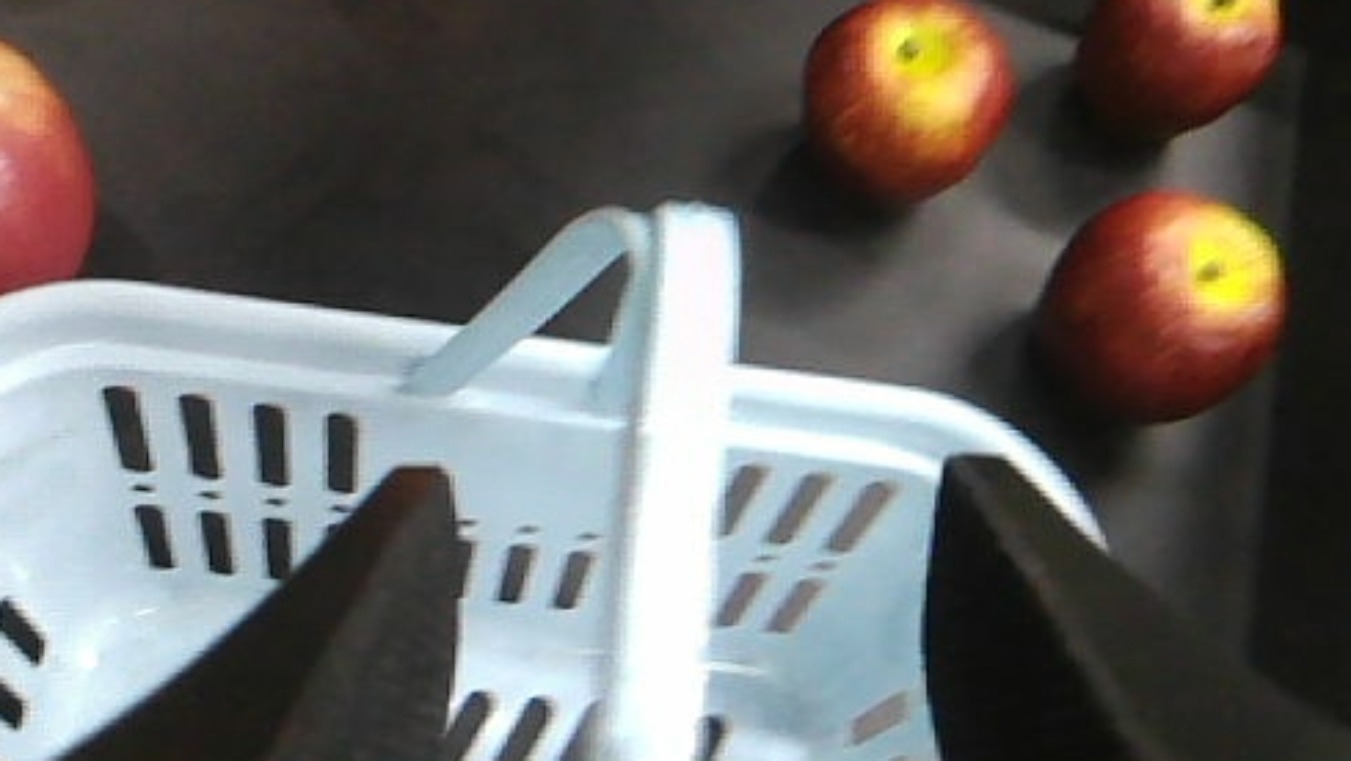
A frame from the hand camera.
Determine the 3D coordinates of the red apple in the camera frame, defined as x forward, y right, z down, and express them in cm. (49.2, 7.6, -4.2)
